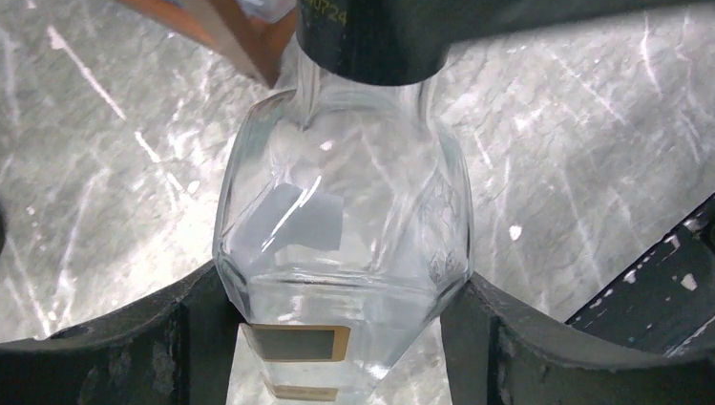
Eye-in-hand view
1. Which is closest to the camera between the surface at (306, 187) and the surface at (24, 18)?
The surface at (306, 187)
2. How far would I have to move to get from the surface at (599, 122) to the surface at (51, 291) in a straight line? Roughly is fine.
Around 43 centimeters
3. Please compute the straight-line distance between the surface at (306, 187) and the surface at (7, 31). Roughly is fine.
Around 38 centimeters
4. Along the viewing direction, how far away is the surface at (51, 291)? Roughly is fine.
Around 31 centimeters
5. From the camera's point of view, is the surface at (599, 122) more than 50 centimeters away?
No
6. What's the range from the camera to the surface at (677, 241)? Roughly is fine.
Around 29 centimeters
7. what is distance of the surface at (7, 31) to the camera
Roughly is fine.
Around 33 centimeters
